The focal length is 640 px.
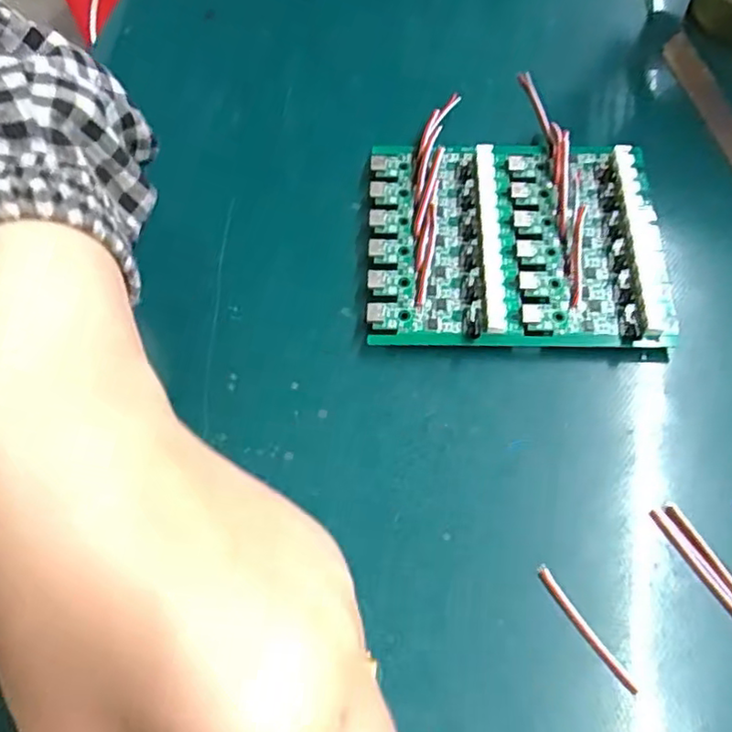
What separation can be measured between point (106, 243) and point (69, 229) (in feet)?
0.048

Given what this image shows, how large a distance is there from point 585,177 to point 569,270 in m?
0.050

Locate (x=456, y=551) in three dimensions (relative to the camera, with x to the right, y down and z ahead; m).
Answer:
(0.033, 0.067, 0.232)

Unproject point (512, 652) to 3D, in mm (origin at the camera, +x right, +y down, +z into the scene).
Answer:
(49, 96, 216)

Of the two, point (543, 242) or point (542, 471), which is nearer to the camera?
point (542, 471)

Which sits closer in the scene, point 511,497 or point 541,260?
point 511,497

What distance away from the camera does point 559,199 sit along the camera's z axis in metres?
0.285

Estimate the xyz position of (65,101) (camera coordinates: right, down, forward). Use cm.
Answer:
(-9.8, -8.6, 21.0)

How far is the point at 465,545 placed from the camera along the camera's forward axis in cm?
23.3

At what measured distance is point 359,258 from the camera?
28.1cm

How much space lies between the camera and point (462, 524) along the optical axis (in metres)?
0.236

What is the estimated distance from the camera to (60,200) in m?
0.193

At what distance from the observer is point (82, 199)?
20.1 cm

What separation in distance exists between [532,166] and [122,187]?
7.00 inches

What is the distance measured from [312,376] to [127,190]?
98 mm

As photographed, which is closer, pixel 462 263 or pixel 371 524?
pixel 371 524

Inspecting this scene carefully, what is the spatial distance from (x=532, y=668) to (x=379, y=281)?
0.156 metres

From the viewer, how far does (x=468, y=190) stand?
0.945ft

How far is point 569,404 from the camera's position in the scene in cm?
25.9

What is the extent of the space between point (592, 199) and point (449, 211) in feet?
0.209

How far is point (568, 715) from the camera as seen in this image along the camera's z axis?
0.679 feet
